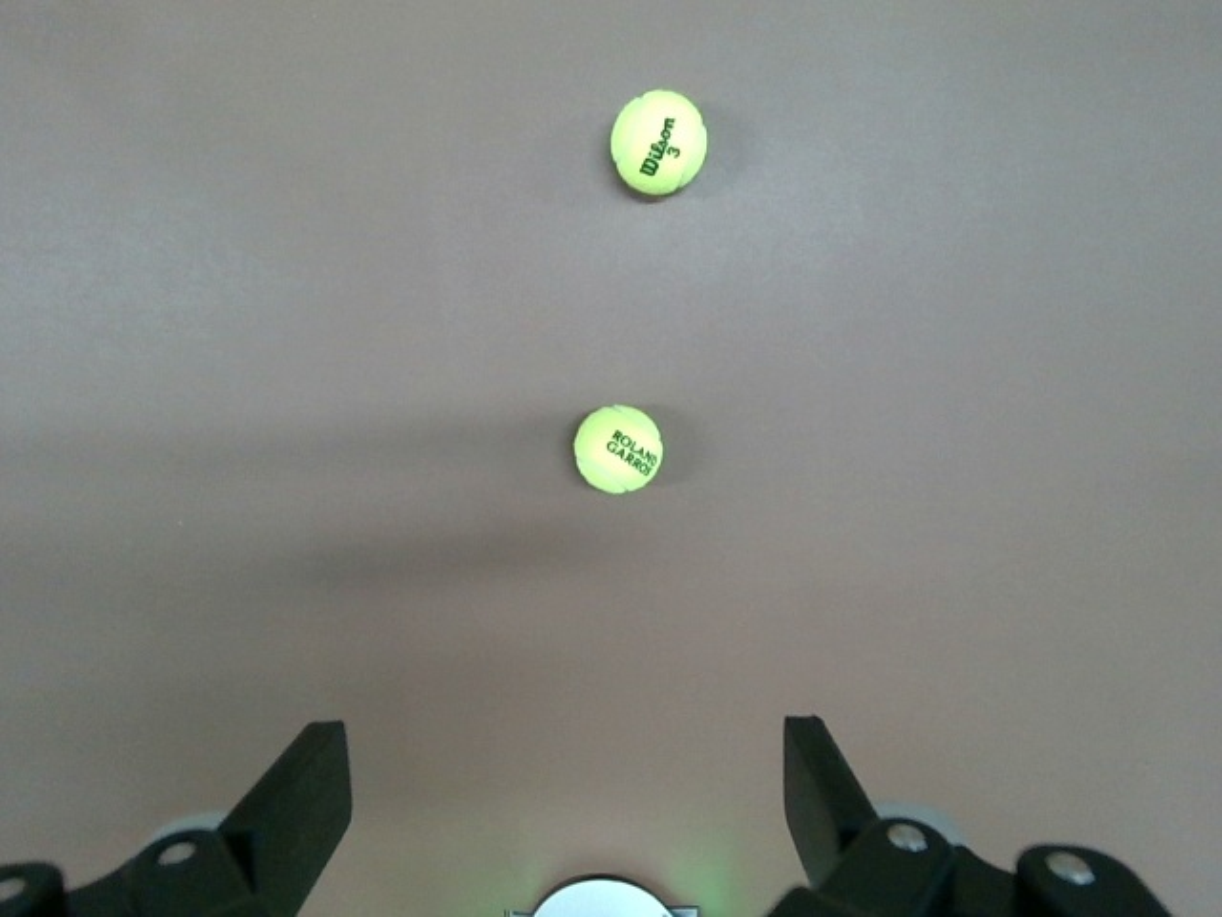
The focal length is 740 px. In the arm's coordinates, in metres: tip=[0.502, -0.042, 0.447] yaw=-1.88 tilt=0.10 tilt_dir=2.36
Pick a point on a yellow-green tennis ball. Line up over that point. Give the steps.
Yellow-green tennis ball: pixel (617, 447)
Where the gripper would land: (619, 431)
Gap right in the picture ≈ -0.002 m
Gap up in the picture ≈ -0.011 m
Picture right, in the arm's axes = (cos(yaw), sin(yaw)) = (cos(-1.88), sin(-1.88)) = (-0.304, -0.953)
Picture up, in the arm's axes = (-sin(yaw), cos(yaw)) = (0.953, -0.304)
Move = gap right × picture right + gap up × picture up = -0.002 × (-0.304, -0.953) + (-0.011) × (0.953, -0.304) = (-0.010, 0.005) m
Goal = tip + move = (0.502, -0.042) + (-0.010, 0.005) = (0.492, -0.037) m
Distance to move = √((-0.010)² + 0.005²) = 0.011 m
Lined up to begin with (within 0.02 m)? 0.011 < 0.02, so yes
